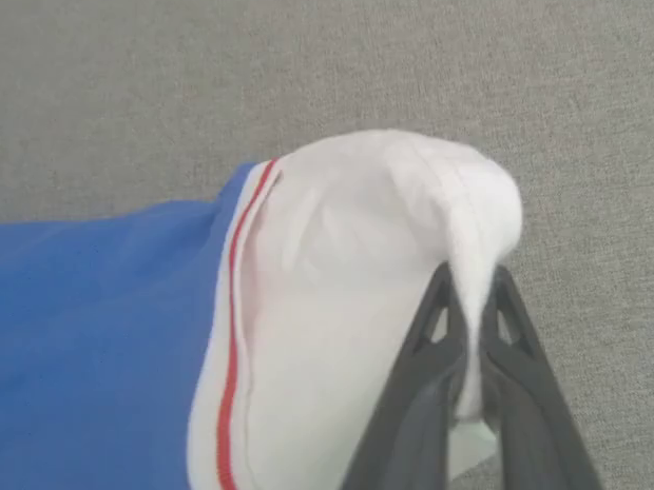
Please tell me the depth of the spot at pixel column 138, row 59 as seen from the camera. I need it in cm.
29.3 cm
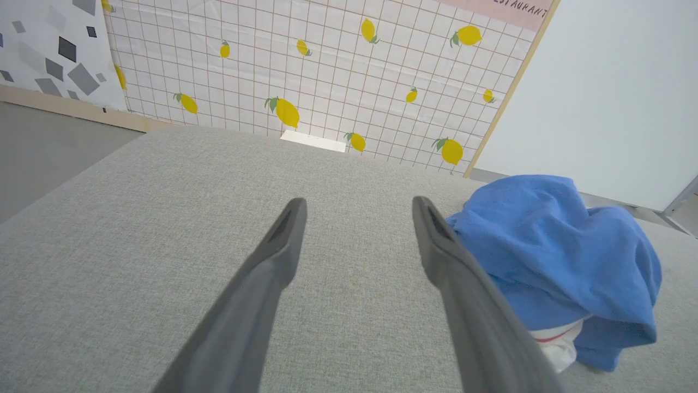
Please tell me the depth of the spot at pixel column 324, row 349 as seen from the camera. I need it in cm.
18.0 cm
